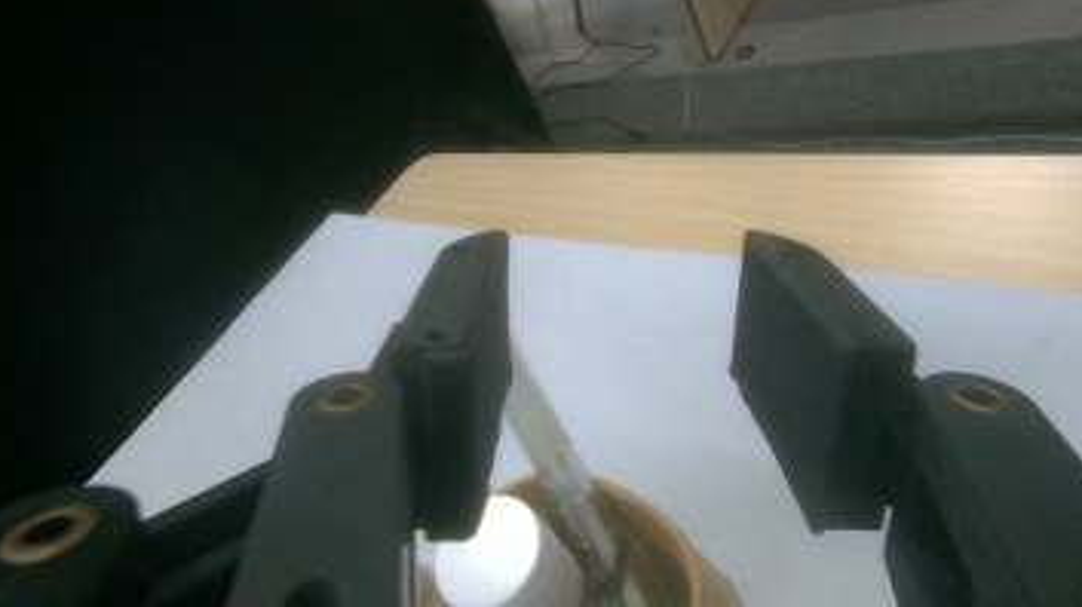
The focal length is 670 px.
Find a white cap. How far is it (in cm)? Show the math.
Location: (510, 568)
Opposite edges: (439, 551), (568, 551)
Span in the image = 568 − 439 = 129 px
Actual span ≈ 2.9 cm
Distance = focal length × actual span ÷ span in the image = 670 × 2.9 ÷ 129 = 15.1 cm
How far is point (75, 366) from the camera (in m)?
1.017
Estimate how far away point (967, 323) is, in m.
0.253
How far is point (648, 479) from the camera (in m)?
0.262
